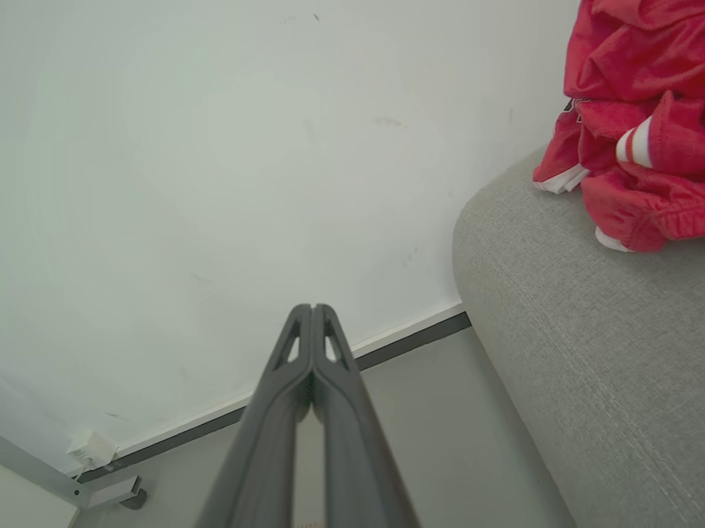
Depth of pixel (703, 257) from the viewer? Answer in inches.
I'd say 8.7 in.

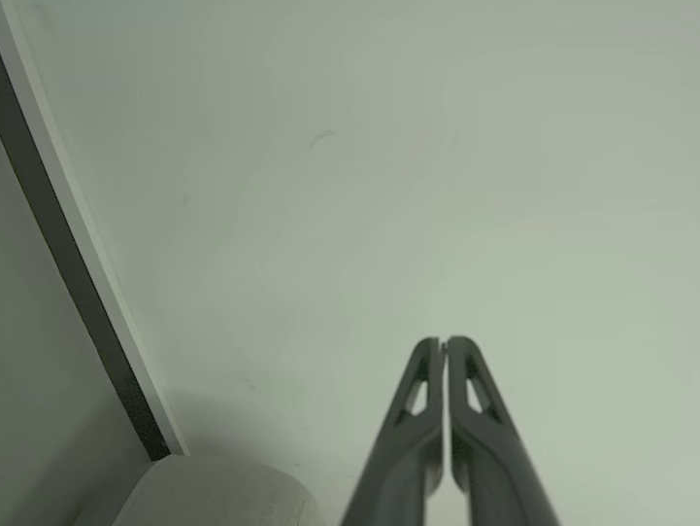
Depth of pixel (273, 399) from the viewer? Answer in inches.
I'd say 31.2 in.

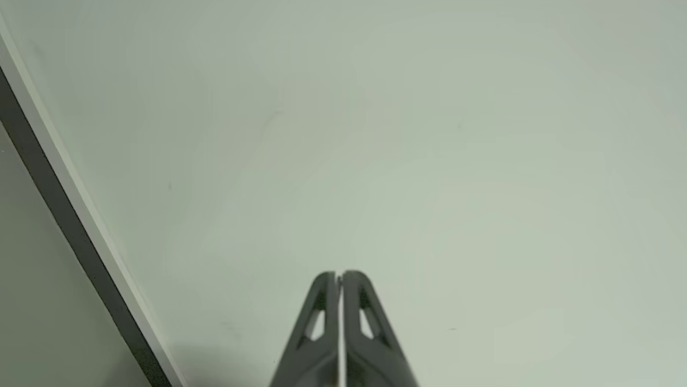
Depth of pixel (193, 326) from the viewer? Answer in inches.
I'd say 29.8 in.

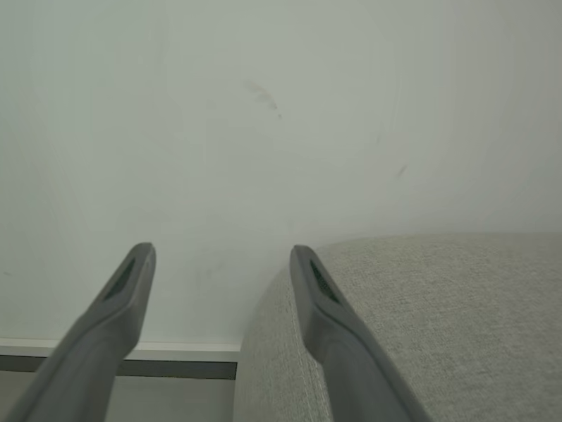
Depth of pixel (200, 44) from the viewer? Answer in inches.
I'd say 12.4 in.

